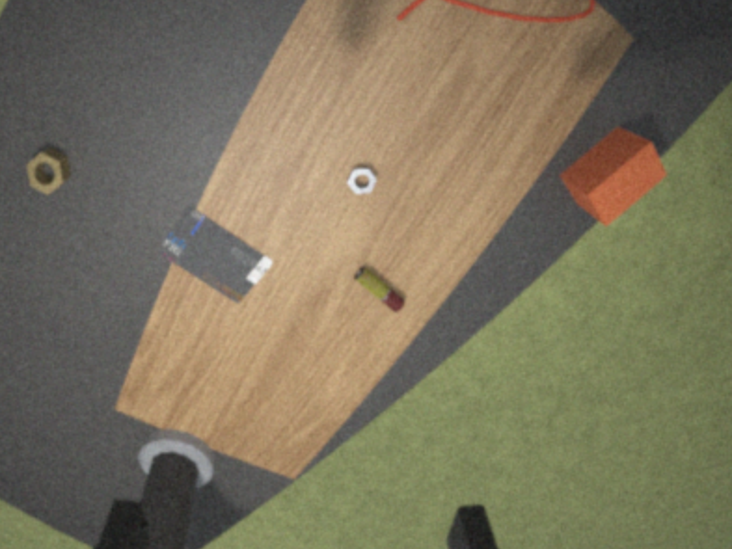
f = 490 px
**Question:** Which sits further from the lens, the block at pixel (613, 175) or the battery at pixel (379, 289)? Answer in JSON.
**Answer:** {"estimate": "battery"}

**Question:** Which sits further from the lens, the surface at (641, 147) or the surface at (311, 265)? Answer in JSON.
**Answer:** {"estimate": "surface at (311, 265)"}

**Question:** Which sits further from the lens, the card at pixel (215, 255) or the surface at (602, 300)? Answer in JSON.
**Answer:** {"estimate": "surface at (602, 300)"}

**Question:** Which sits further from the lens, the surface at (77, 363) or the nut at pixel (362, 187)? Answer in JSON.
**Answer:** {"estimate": "surface at (77, 363)"}

